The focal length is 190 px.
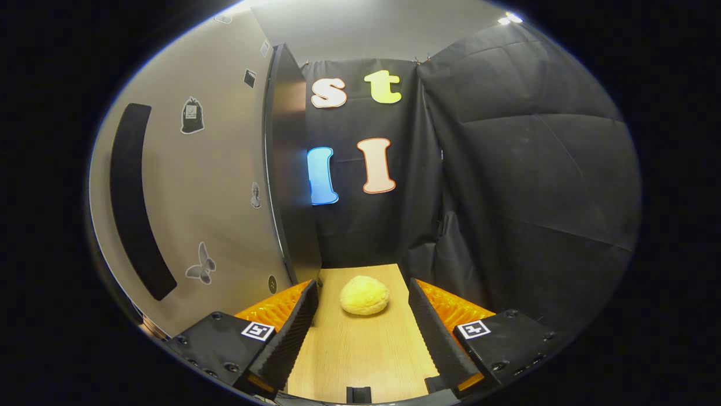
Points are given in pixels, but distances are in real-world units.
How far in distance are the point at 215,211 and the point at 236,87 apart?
0.202m

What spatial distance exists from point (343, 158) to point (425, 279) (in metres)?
0.703

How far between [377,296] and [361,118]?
0.769m

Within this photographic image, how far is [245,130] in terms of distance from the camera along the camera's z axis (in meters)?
0.228

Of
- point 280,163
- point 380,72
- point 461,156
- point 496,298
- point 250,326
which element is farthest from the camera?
point 380,72

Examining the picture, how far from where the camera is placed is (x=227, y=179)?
192mm

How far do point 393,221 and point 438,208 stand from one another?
20.7cm

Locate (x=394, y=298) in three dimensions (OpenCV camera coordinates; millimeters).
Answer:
(105, 335, 507)

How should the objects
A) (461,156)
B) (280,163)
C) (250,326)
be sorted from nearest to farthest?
1. (250,326)
2. (280,163)
3. (461,156)

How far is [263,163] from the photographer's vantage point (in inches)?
11.45

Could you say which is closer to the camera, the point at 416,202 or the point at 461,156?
the point at 461,156

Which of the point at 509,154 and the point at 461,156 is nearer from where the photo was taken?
the point at 509,154

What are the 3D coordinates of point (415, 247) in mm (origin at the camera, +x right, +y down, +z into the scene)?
(243, 222, 795)

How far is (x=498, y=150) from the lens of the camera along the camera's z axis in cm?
41.9

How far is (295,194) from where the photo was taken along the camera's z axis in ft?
1.384

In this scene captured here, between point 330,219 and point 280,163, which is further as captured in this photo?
point 330,219

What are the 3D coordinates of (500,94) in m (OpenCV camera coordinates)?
(0.415, -0.368, 0.352)

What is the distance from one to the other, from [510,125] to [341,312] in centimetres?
77.3

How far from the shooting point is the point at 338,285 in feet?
1.950

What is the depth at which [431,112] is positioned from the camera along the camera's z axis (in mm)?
691

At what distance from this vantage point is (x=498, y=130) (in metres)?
0.405

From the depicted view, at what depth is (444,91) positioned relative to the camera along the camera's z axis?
57.9cm

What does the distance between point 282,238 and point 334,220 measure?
47.0 cm
